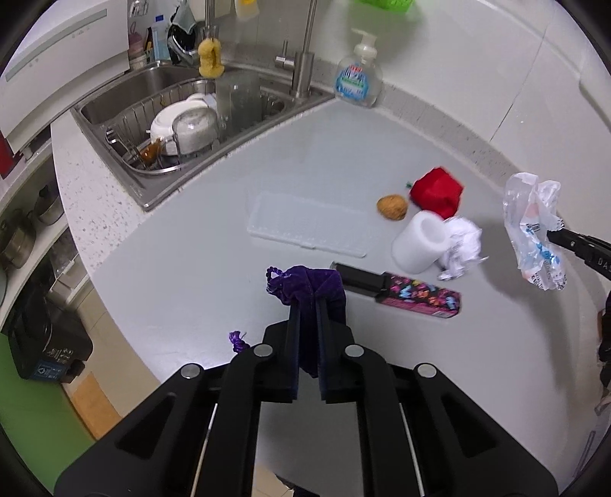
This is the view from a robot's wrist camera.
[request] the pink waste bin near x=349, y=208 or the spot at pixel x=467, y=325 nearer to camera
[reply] Not in this picture
[request] From the camera's point of view, is the spot at pixel x=399, y=99 more than 19cm away?
[reply] Yes
[request] Find the steel sink. Give the pixel, then the depth in centimeters.
[reply] x=152, y=114, 39.3cm
[request] Point to a white roll.
[reply] x=420, y=243
[request] Is a red cloth visible?
[reply] Yes
